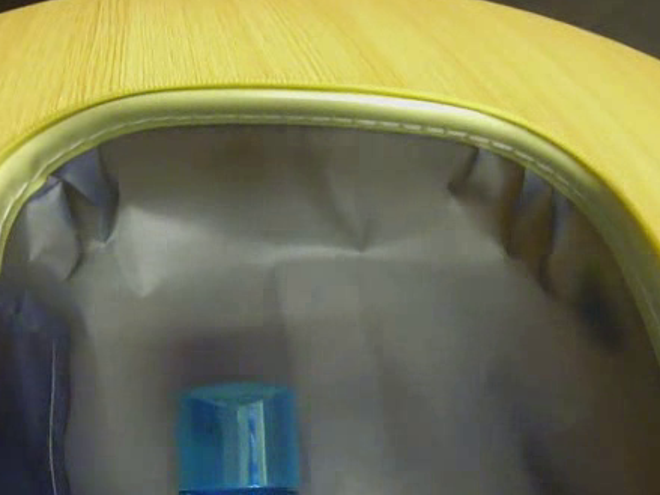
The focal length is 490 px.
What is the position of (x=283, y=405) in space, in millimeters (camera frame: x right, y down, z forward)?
(-12, 50, 127)

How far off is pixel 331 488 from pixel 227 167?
141mm

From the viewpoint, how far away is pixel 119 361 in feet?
0.52

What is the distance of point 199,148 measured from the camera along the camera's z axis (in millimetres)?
176

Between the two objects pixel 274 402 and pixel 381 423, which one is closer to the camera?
pixel 274 402

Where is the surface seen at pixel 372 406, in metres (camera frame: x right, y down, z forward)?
(0.017, 0.065, 0.168)

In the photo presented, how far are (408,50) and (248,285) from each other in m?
0.28

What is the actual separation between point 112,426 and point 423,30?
0.41m

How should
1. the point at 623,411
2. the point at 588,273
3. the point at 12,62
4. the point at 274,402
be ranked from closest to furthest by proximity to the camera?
the point at 274,402, the point at 623,411, the point at 588,273, the point at 12,62

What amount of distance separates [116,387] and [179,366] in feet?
0.08

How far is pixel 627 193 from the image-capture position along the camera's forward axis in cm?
30.8

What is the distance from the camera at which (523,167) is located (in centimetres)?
18.6

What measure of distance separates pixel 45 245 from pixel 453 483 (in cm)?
18.0

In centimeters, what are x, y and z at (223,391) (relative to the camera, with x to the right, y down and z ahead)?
(-3.0, 4.6, 12.9)

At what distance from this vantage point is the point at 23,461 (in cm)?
9.8

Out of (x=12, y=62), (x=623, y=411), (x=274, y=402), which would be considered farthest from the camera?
(x=12, y=62)

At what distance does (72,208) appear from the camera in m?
0.16

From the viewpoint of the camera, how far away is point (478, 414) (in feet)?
0.56

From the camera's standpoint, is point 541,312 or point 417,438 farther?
point 541,312

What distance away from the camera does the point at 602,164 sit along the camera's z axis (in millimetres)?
320

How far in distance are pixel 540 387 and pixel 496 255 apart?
0.218 ft

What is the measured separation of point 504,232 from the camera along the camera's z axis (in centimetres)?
20.3

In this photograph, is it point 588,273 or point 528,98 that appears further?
point 528,98
